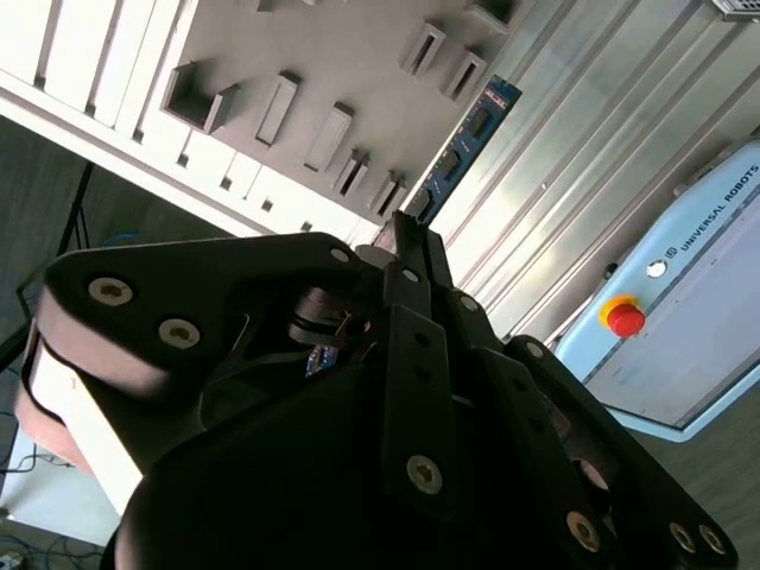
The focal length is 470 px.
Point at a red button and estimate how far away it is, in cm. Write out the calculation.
Location: (626, 321)
Edge pixels: (613, 308), (638, 333)
Size in the image = √((638 − 613)² + (333 − 308)²) = 35 px
True size ≈ 3.0 cm
Depth = focal length × true size / size in the image = 470 × 3.0 / 35 = 40.3 cm
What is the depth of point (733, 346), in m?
0.467
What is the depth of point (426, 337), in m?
0.099
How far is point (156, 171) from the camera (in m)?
0.413
